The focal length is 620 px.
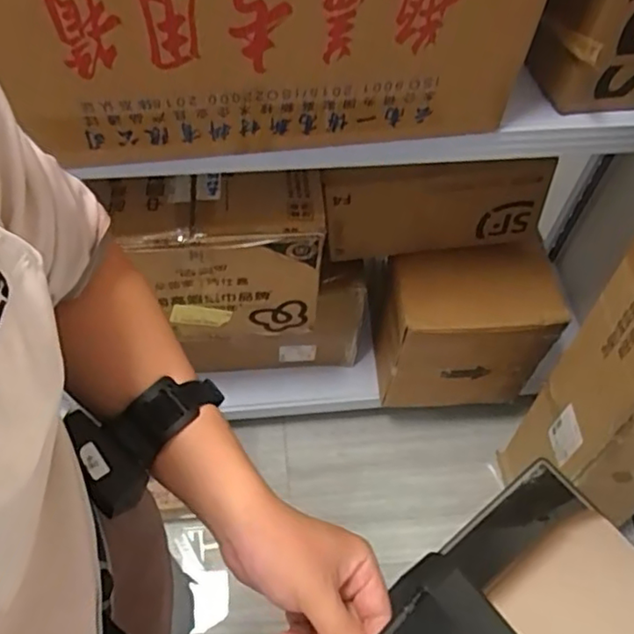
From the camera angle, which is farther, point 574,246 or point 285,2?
point 574,246

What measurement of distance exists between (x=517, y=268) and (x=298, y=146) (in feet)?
2.003

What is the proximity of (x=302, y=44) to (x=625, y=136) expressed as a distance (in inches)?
18.34

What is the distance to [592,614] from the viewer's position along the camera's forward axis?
1.315ft

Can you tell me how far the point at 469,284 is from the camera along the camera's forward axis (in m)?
1.151

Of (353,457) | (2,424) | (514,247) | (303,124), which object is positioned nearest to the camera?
(2,424)

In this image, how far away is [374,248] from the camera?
1.195m

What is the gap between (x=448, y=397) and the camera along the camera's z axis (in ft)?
4.546

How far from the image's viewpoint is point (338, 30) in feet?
2.047

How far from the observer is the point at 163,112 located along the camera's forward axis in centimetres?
67.5

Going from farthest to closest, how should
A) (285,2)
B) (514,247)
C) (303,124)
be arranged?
(514,247)
(303,124)
(285,2)

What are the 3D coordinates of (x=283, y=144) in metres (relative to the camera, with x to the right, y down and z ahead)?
(-0.040, -0.206, 0.743)

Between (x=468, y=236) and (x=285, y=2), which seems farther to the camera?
(x=468, y=236)

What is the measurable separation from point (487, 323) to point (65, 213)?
2.924 feet

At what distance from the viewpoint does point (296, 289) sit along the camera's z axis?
3.407ft

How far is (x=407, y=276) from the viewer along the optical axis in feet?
3.784

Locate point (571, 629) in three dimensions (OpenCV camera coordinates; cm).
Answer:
(16.2, 19.9, 39.7)

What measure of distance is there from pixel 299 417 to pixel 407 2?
108.3 centimetres

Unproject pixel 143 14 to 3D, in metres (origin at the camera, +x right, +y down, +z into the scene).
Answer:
(-0.161, -0.282, 0.580)

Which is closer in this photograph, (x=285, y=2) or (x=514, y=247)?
(x=285, y=2)

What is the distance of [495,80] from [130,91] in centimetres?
41.1

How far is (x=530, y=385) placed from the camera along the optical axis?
1.566 metres

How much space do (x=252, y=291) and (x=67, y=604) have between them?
30.13 inches
